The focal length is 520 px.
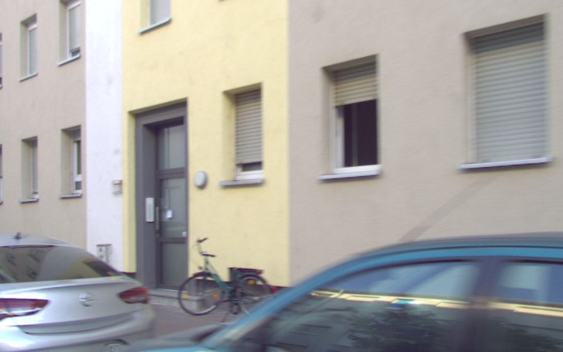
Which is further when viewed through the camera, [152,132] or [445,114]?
[152,132]

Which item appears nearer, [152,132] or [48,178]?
[152,132]

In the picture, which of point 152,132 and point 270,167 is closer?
point 270,167

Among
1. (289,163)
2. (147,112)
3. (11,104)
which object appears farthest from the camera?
(11,104)

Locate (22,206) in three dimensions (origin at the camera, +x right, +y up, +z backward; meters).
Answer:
(-6.05, -0.68, -11.78)

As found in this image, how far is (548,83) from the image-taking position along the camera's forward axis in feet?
18.2

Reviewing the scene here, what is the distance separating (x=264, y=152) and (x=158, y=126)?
3.01 meters

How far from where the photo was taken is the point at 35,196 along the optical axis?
11979mm

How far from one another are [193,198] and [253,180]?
1.11 m

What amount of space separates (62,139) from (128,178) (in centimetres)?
260

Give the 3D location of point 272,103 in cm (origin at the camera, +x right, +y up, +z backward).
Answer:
(-14, 98, -736)

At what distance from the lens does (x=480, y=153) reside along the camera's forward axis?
19.4ft

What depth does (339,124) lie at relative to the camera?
716cm

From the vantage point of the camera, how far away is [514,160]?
222 inches

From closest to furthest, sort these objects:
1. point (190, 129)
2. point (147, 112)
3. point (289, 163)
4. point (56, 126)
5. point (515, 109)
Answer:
1. point (515, 109)
2. point (289, 163)
3. point (190, 129)
4. point (147, 112)
5. point (56, 126)

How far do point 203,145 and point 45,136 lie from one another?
498cm

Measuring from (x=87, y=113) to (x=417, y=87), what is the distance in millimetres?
6820

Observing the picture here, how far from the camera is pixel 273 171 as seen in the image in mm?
7275

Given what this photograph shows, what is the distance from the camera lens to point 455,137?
5.78m

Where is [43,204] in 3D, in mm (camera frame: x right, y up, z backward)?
(-5274, -595, -11182)

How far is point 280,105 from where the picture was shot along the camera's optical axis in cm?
730

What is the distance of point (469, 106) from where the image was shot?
5856mm

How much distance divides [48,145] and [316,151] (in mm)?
7010
